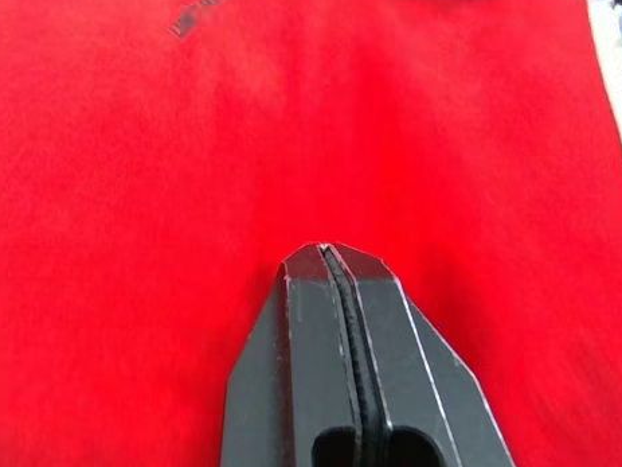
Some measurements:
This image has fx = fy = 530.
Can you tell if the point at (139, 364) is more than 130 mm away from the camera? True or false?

False

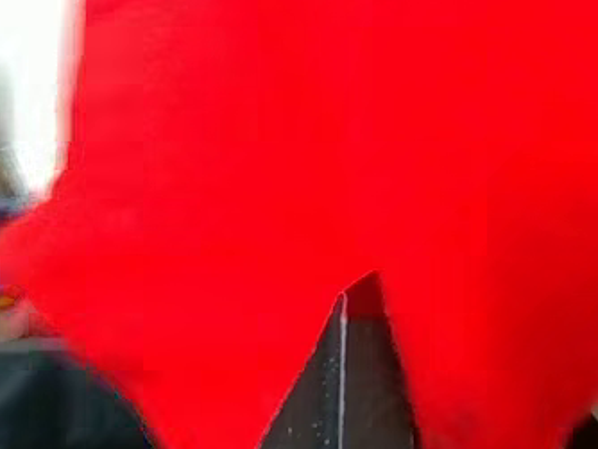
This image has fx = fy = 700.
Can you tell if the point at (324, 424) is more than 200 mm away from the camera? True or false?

False

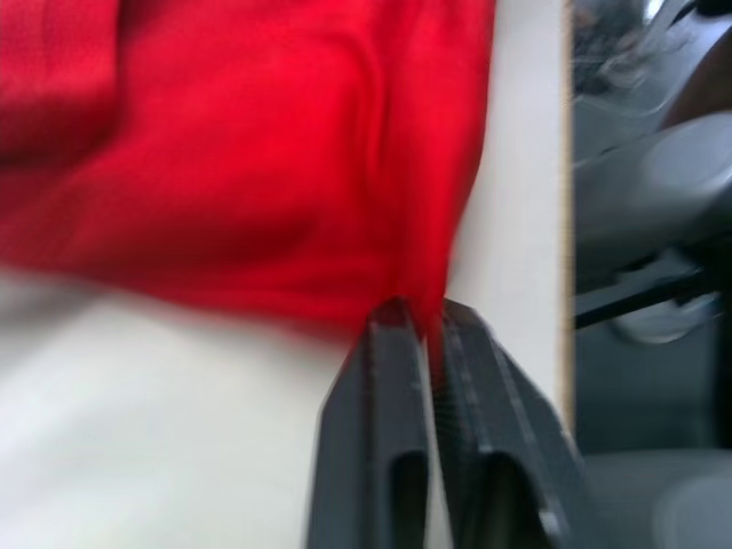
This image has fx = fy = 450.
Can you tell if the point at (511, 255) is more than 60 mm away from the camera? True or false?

True

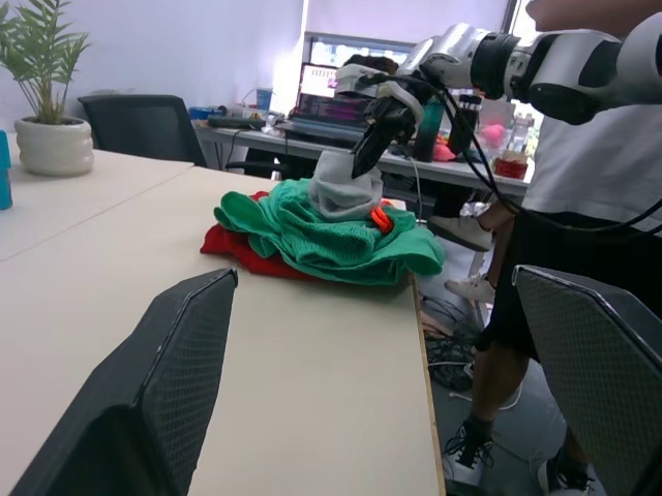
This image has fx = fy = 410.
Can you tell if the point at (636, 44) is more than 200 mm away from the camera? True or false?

True

